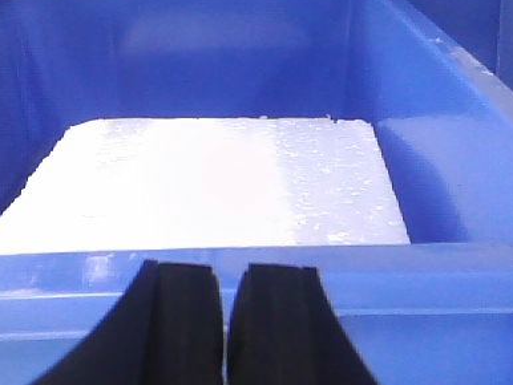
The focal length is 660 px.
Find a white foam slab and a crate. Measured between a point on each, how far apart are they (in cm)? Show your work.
White foam slab: pixel (197, 181), depth ≈ 43.9 cm
Crate: pixel (91, 298), depth ≈ 18.9 cm
Difference in the image plane ≈ 3.8 cm
Depth difference = 43.9 - 18.9 = 25.0 cm
Straight-line distance = √(difference in the image plane² + depth difference²) = √(3.8² + 25.0²) = 25.3 cm
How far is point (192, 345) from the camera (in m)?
0.093
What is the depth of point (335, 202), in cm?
41.0
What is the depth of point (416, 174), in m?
0.407
